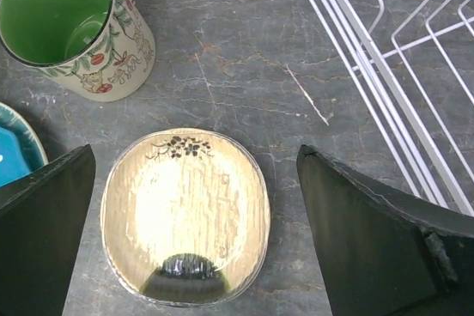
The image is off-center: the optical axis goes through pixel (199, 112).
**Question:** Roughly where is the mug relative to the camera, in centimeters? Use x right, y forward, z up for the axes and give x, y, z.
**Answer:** -12.9, 37.9, 8.4

